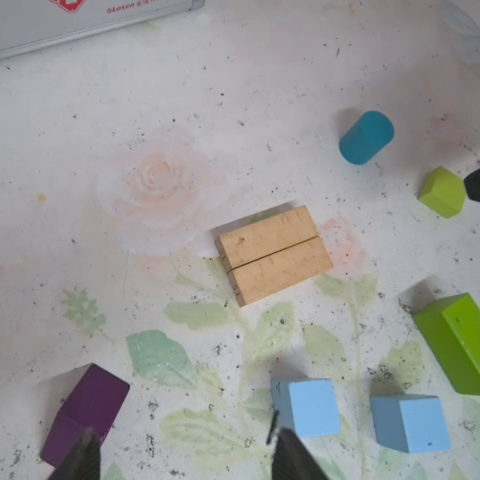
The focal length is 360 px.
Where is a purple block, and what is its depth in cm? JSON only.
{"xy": [90, 409], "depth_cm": 20.5}
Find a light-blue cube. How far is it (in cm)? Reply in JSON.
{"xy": [411, 430], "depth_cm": 22.4}
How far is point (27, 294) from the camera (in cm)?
24.0
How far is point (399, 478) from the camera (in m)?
0.243
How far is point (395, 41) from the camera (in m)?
0.366
